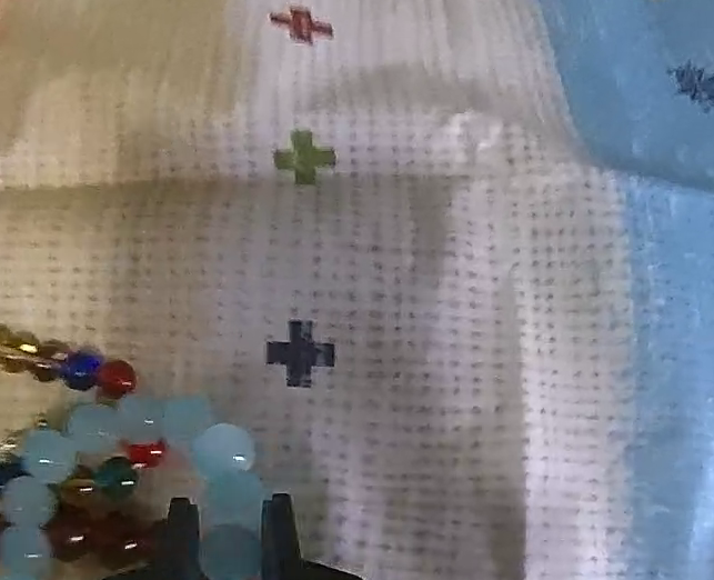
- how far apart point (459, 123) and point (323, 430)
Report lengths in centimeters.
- I'd say 9 centimeters.
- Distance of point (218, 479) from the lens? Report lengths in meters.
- Roughly 0.14 meters.
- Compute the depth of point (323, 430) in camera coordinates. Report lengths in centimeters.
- I'd estimate 15 centimeters.
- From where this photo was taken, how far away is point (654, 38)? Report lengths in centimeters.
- It's 23 centimeters away.
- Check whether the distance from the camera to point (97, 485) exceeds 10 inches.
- no
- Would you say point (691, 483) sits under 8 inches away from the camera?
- yes
